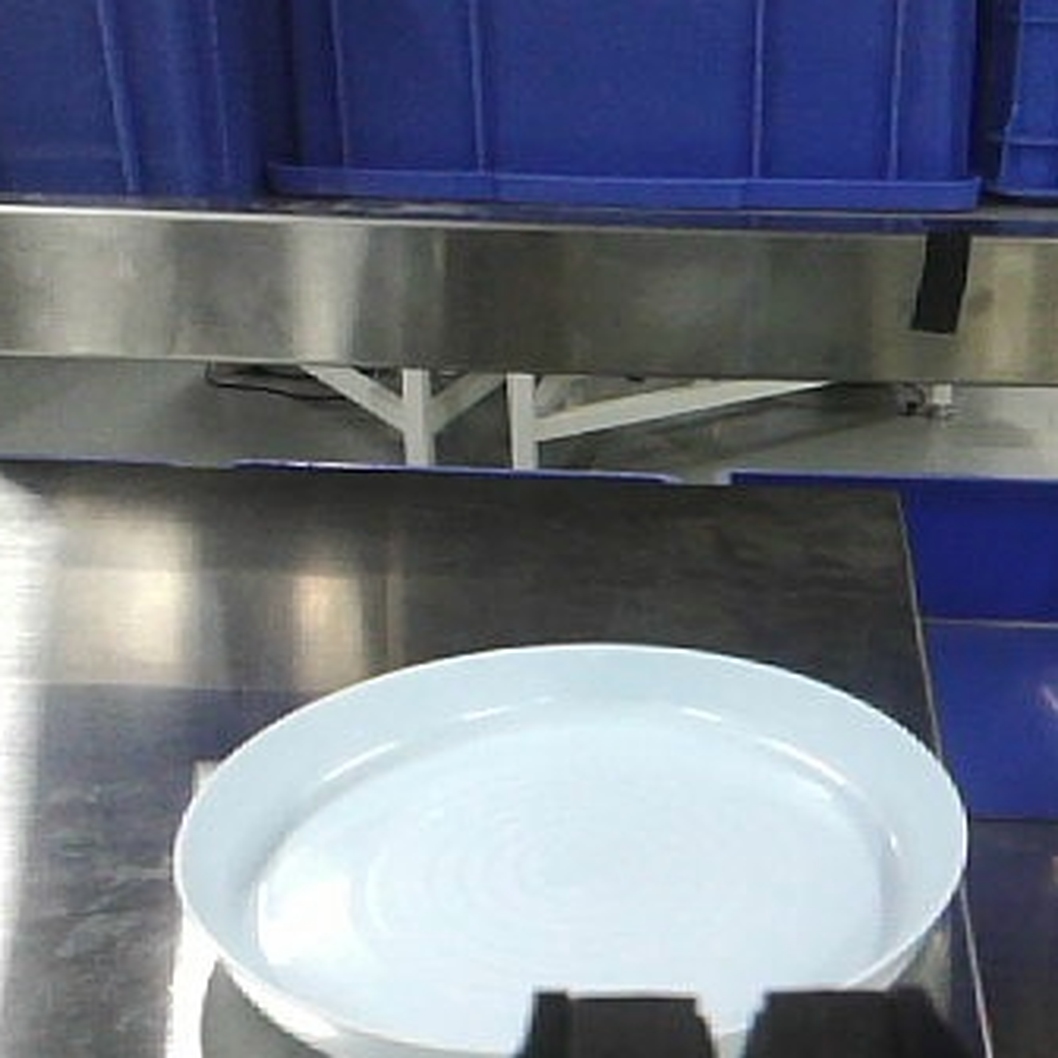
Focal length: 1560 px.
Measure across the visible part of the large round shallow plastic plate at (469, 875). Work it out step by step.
Real size ≈ 17.5 cm
Edges: (187, 910), (965, 816)
Apparent size = sqrt((965 - 187)^2 + (910 - 816)^2) = 784 px
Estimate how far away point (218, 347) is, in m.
0.636
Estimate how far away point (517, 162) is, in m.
0.771
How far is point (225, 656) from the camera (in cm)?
49.6
